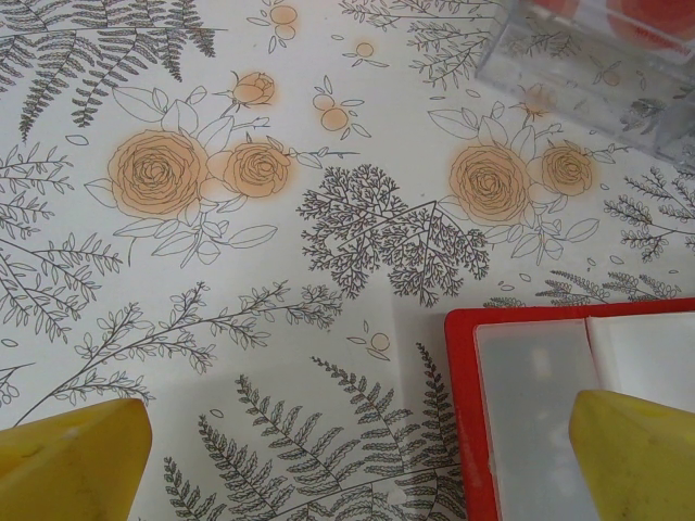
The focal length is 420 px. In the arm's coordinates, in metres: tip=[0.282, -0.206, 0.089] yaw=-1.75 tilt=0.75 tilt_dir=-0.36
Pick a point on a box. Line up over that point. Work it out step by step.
Box: pixel (586, 76)
Where the gripper would land: (327, 403)
Gap right in the image ≈ 0.137 m
Gap up in the image ≈ 0.161 m
Image right, in the arm's axes = (cos(yaw), sin(yaw)) = (cos(-1.75), sin(-1.75)) = (-0.178, -0.984)
Image up, in the arm's axes = (-sin(yaw), cos(yaw)) = (0.984, -0.178)
Move = gap right × image right + gap up × image up = 0.137 × (-0.178, -0.984) + 0.161 × (0.984, -0.178) = (0.134, -0.163) m
Goal = tip + move = (0.282, -0.206) + (0.134, -0.163) = (0.416, -0.369) m
Distance to move = √(0.134² + (-0.163)²) = 0.211 m
Already lined up (within 0.02 m)? 0.211 ≥ 0.02, so no
